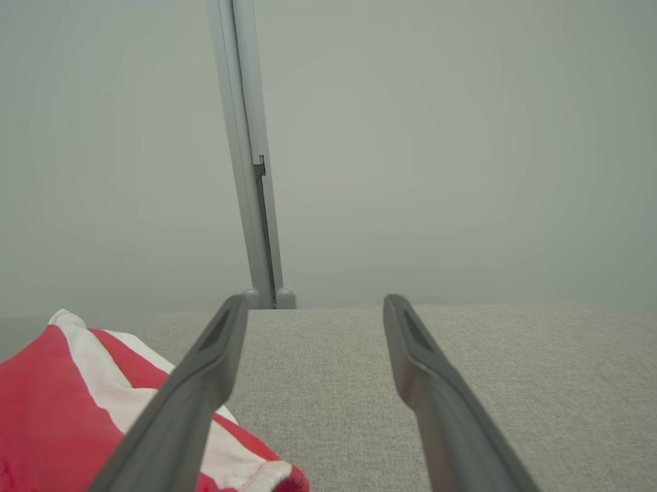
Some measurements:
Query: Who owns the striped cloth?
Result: Can't tell from the photo.
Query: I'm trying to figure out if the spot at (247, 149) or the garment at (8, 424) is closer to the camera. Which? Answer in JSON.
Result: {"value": "garment"}
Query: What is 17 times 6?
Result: It's 102.
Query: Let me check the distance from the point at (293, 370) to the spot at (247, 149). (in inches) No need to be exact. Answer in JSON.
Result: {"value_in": 18}
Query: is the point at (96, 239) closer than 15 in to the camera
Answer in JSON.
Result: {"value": false}
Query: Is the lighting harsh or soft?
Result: Soft and fairly dim.
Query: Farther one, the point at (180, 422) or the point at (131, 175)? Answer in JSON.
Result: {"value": "point at (131, 175)"}
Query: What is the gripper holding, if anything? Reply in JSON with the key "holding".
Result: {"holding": null}
